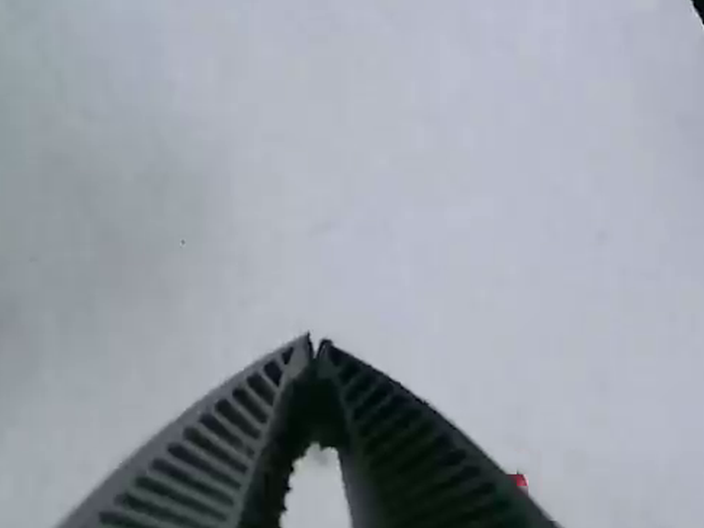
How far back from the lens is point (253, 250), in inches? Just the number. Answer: 7.4
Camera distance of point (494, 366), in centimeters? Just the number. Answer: 21.7
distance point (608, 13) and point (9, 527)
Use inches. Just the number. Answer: 12.0
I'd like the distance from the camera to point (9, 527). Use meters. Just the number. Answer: 0.145
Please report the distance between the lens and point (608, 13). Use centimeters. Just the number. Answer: 30.2
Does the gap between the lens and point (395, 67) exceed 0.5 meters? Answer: no
